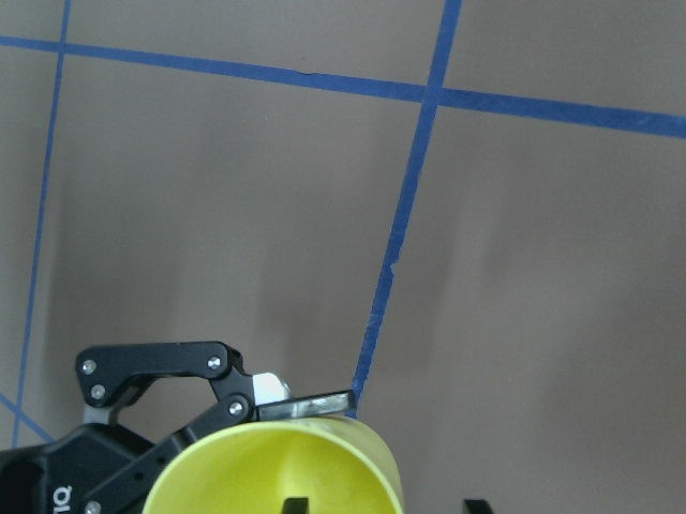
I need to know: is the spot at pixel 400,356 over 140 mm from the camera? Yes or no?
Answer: yes
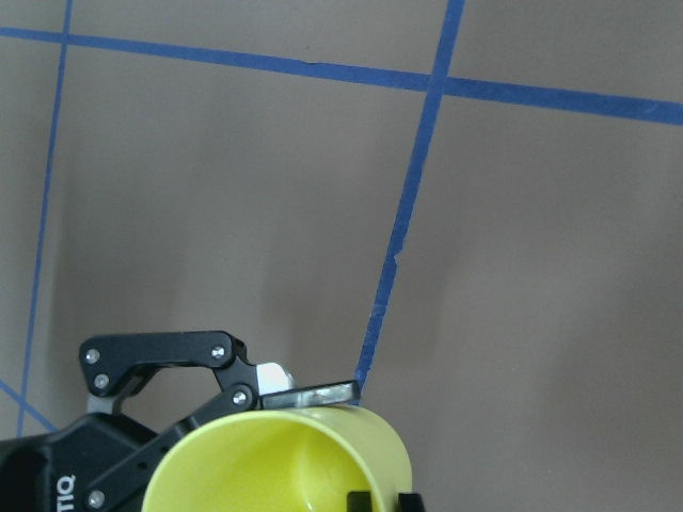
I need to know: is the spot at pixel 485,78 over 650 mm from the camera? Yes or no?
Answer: no
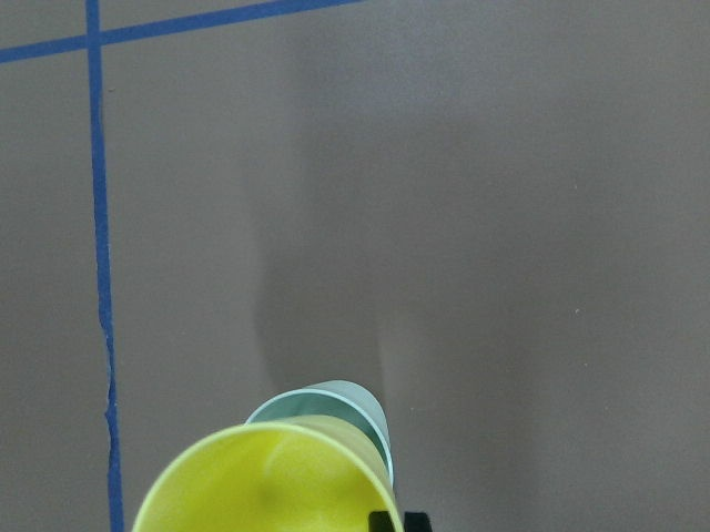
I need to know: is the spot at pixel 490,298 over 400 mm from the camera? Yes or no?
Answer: no
